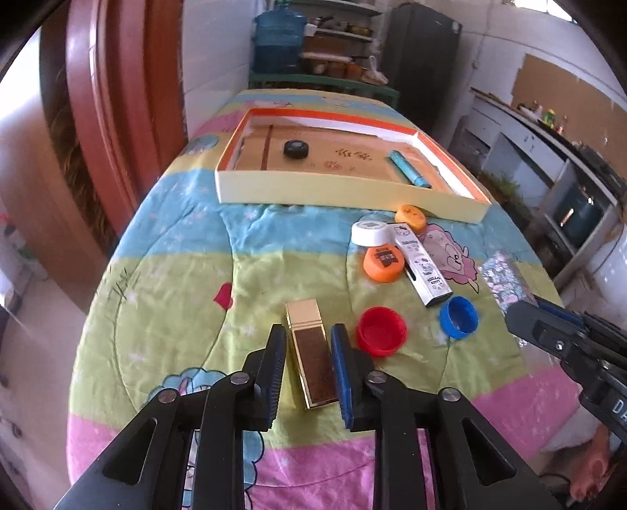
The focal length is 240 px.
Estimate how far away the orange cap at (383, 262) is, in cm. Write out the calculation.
Real span ≈ 2.7 cm
Endpoints: (379, 246), (388, 282)
Span in pixels = √((388 − 379)² + (282 − 246)²) = 37 px
Distance = focal length × real span ÷ span in pixels = 240 × 2.7 ÷ 37 = 17.5 cm
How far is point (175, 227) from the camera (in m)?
0.182
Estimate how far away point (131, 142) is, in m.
0.217
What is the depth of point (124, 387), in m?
0.098
